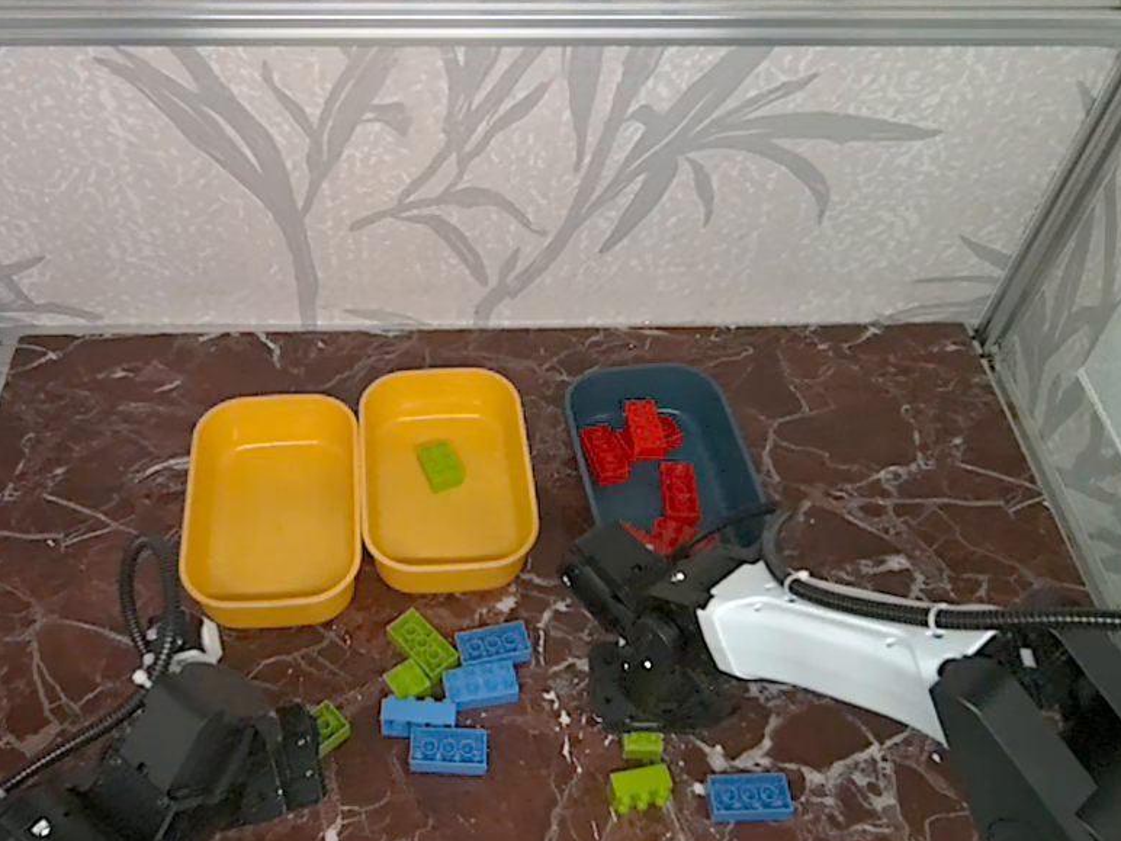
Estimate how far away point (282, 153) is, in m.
1.090
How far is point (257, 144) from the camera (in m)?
1.087
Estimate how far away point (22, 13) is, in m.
0.957
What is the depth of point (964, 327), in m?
1.245
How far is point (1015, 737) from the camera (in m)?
0.484
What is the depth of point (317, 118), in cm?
106.6
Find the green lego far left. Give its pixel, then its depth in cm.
(442, 468), 110.0 cm
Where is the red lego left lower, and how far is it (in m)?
(609, 449), 1.093 m
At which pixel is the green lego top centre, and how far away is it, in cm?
(426, 654), 95.3 cm
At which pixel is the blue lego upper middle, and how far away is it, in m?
(477, 681), 0.938 m
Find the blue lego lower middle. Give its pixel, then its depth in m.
(430, 751), 0.902 m
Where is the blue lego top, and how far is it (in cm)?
(484, 647), 96.2 cm
